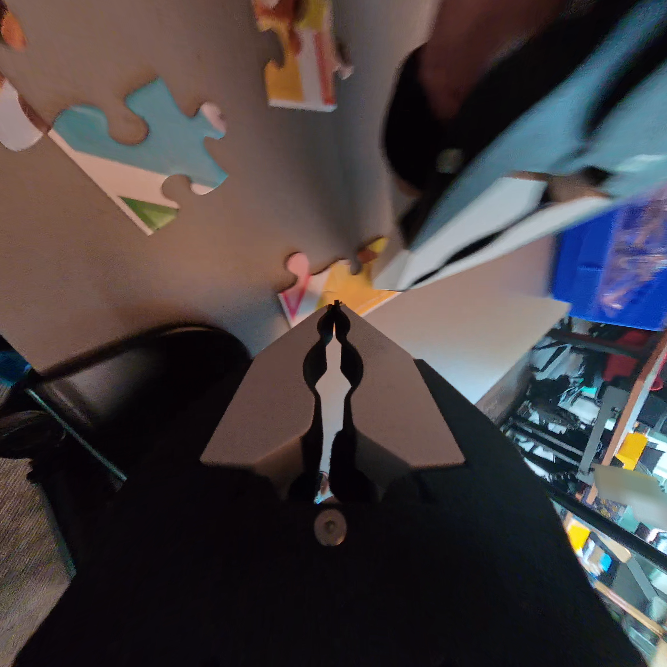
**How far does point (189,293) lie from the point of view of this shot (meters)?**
0.116

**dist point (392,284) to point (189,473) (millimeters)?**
119

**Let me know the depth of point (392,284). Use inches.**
5.7

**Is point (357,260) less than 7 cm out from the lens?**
no

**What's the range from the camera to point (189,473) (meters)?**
0.061

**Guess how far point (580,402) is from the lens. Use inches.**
130.3

